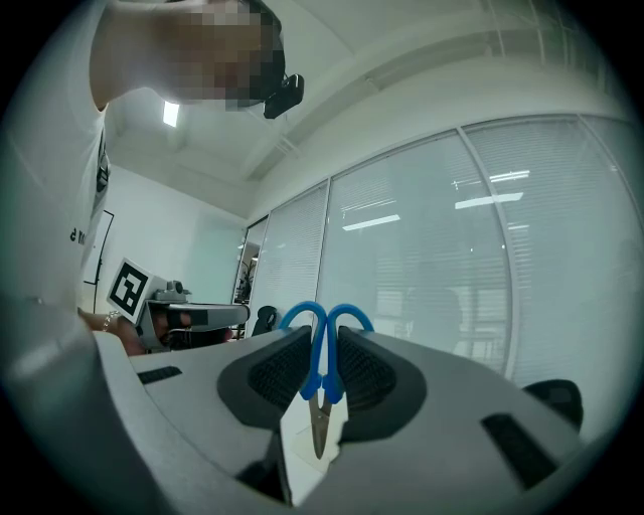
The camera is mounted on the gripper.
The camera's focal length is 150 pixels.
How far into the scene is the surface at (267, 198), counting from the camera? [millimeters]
~2078 mm.
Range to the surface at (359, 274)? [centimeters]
~86.2 cm.
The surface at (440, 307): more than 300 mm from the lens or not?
Yes.
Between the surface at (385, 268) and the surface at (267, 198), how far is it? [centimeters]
~195.7 cm.
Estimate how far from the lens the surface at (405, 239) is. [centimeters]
~73.1 cm.
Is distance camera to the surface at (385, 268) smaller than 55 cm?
No.
